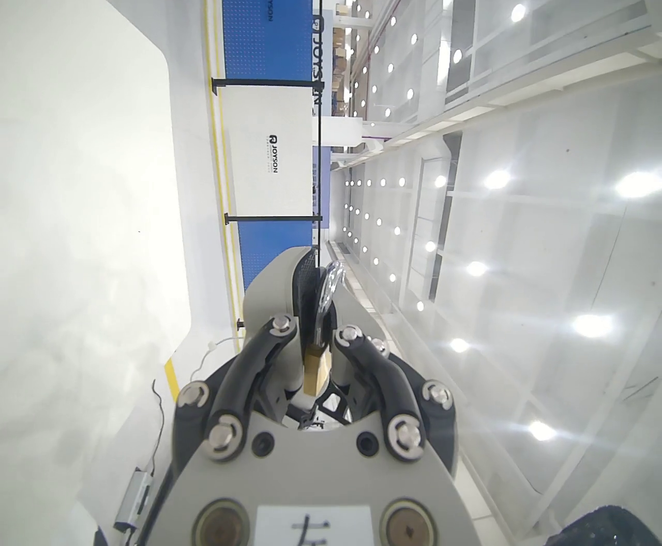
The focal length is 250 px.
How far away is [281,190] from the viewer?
2940 mm

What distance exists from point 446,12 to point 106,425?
12.404m

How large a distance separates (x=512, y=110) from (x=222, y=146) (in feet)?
26.922

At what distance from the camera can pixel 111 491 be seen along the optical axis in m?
1.096

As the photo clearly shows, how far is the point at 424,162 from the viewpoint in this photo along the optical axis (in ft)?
34.778

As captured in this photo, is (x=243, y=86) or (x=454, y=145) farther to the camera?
(x=454, y=145)

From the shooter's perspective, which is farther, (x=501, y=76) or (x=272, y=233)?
(x=501, y=76)

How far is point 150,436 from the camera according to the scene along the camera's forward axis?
1.484 metres

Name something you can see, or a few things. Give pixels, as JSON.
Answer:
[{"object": "silver shackle", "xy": [328, 287]}]

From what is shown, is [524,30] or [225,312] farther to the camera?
[524,30]

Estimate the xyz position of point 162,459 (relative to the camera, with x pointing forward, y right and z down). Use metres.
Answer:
(1.594, -1.085, 1.267)

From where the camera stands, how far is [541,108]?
5800 millimetres

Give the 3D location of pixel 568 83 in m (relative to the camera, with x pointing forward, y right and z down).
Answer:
(4.899, 5.528, -4.264)

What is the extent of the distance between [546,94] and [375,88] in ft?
27.925

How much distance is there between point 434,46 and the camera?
821.0 cm

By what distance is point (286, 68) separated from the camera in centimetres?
247.7

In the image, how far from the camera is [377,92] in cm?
1204.1

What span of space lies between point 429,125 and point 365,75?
6.043 meters
